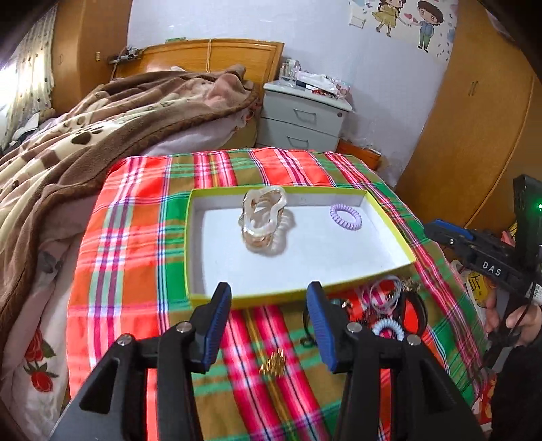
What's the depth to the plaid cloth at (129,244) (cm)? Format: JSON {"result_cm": 21.4}
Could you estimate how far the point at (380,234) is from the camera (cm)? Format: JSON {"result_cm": 29.7}
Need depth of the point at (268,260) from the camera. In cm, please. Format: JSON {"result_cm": 23.4}
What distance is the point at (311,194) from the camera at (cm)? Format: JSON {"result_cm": 30.4}
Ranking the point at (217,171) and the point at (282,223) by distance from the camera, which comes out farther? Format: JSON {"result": "point at (217,171)"}
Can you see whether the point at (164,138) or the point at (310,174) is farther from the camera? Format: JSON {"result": "point at (164,138)"}
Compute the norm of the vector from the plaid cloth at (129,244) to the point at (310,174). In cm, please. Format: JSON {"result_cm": 32.4}
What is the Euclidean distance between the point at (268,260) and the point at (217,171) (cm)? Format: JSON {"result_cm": 19.0}
